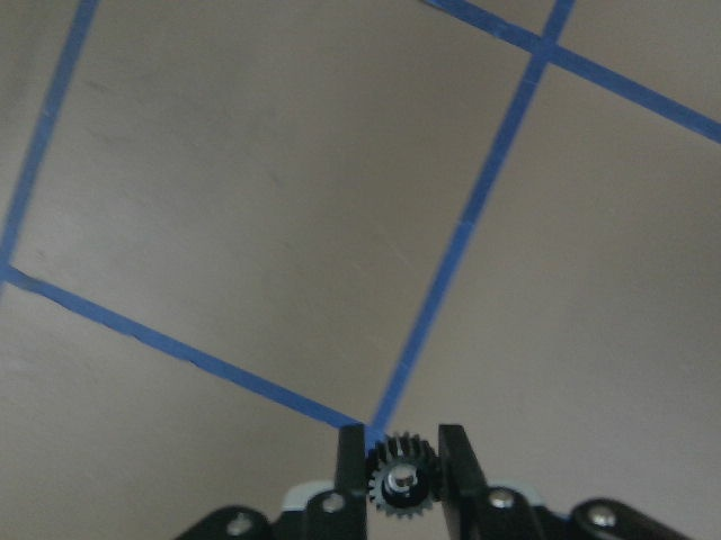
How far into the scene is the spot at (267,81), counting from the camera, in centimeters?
about 29.1 cm
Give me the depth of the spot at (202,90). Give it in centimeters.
about 29.2 cm
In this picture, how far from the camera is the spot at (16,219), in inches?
about 11.9 in
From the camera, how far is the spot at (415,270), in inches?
about 11.9 in
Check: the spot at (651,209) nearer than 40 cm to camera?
yes
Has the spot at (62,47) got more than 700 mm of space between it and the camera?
no
